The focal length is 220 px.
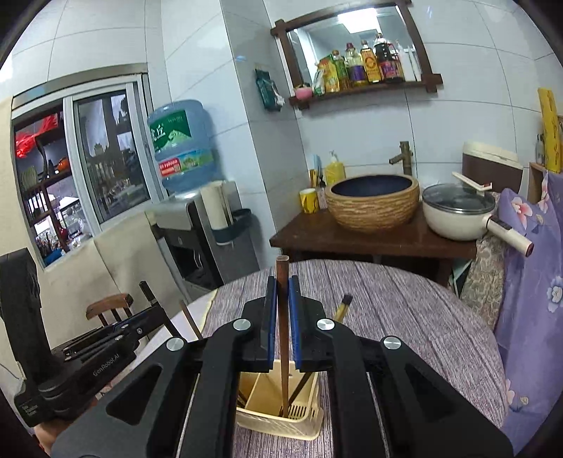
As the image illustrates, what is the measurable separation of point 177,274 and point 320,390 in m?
0.985

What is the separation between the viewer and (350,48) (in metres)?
0.691

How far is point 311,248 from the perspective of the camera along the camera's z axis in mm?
797

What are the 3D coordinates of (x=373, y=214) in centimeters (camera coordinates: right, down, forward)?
(29.4, -4.4, 65.9)

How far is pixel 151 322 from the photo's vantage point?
152 millimetres

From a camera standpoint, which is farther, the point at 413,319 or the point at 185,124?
the point at 185,124

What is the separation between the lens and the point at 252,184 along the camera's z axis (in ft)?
2.966

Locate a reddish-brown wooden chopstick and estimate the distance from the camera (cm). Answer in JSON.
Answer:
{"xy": [282, 275], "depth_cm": 12.0}

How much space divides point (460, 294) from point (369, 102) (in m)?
0.902

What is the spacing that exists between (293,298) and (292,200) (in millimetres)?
960

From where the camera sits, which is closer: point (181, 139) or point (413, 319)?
point (413, 319)

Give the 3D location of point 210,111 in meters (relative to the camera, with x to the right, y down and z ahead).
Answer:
(-0.326, -0.523, 0.843)

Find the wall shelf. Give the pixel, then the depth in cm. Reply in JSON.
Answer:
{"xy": [366, 90], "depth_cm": 76.8}

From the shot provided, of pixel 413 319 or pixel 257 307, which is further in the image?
pixel 413 319

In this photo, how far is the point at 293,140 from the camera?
1.046 meters

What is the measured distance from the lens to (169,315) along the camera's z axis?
98.4 centimetres

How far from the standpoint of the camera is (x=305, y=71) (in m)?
0.922

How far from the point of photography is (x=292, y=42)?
2.801 ft

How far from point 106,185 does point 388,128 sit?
1.379 meters
